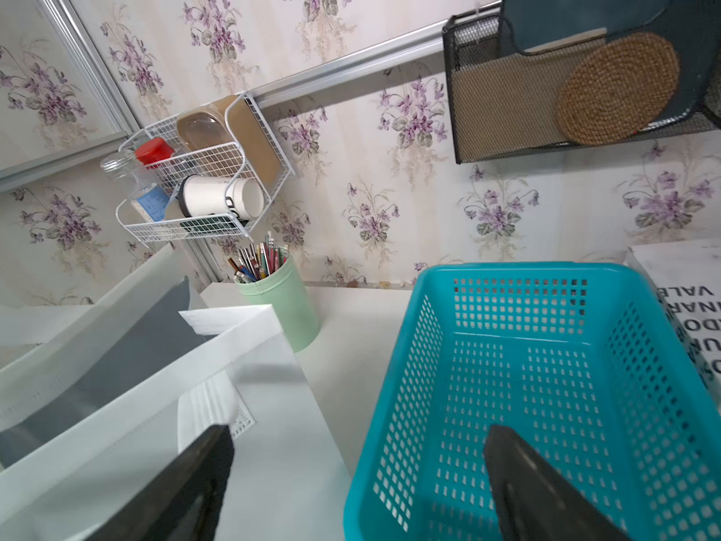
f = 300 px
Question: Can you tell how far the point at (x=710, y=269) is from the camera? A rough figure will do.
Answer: 0.37 meters.

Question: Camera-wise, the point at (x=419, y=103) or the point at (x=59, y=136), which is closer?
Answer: The point at (x=419, y=103).

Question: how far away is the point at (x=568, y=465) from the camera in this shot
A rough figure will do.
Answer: 0.32 meters.

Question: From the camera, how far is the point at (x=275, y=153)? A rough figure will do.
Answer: 0.57 meters.

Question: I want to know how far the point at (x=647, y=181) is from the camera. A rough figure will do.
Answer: 0.43 meters.

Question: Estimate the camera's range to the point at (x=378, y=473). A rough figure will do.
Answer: 0.28 meters.

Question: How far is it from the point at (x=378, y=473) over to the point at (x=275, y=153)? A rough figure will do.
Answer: 0.51 meters.

